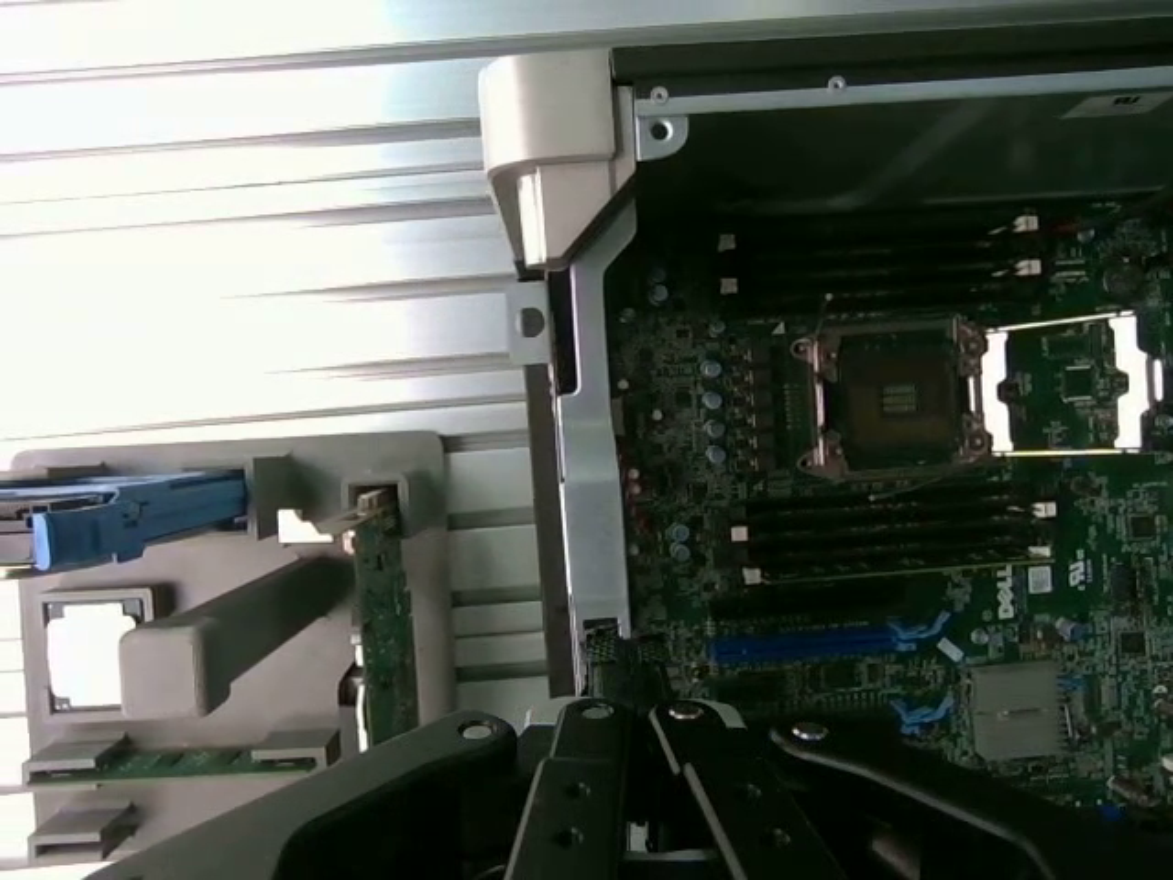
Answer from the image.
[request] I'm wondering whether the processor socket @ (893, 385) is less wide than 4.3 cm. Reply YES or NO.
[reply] NO.
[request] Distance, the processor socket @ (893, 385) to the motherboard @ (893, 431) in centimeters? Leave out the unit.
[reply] 2.2
